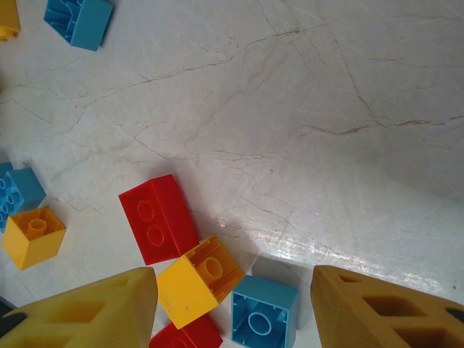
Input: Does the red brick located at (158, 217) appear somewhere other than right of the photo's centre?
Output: yes
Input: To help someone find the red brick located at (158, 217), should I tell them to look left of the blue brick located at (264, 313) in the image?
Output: yes
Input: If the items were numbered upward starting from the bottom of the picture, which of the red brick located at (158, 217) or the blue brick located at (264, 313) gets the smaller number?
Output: the blue brick
